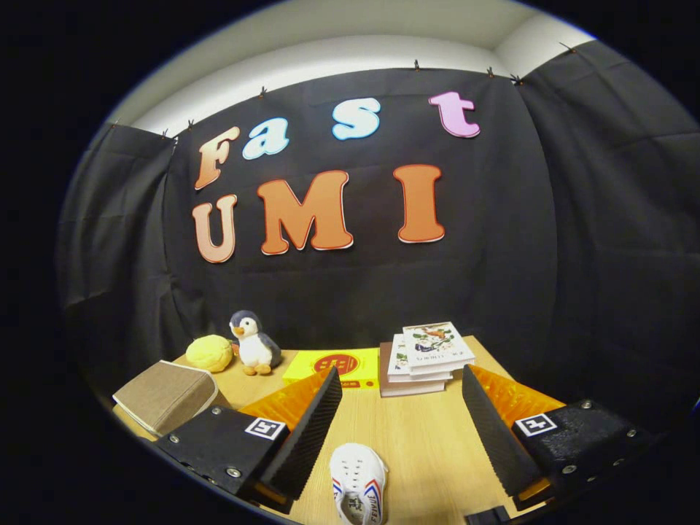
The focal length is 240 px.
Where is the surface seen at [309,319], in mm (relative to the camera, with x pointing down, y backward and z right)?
(242, -884, -161)

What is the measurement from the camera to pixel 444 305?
78.1 cm

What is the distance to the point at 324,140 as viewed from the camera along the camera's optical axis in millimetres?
800

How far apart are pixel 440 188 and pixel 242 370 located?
37.10 inches

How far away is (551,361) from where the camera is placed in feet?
2.108

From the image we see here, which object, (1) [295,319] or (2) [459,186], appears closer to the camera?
(2) [459,186]

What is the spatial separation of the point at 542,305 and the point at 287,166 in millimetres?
1154

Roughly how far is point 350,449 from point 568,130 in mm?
1250

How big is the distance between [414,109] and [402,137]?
167 mm

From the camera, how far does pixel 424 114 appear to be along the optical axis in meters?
0.719

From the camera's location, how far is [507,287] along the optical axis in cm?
71.2

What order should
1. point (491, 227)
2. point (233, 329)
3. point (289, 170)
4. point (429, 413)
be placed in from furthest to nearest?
point (289, 170)
point (491, 227)
point (233, 329)
point (429, 413)

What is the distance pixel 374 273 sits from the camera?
0.817m

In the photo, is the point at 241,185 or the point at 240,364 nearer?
the point at 240,364

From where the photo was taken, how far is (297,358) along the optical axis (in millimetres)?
626

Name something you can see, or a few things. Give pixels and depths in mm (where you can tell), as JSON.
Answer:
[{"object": "tan book", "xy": [166, 397]}, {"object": "yellow ball", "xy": [210, 353], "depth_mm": 604}, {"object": "yellow box", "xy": [341, 362], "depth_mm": 572}, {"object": "toy penguin", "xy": [254, 343], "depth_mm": 637}]

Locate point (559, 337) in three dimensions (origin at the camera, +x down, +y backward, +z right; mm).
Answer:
(339, -624, 802)

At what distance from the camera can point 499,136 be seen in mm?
673
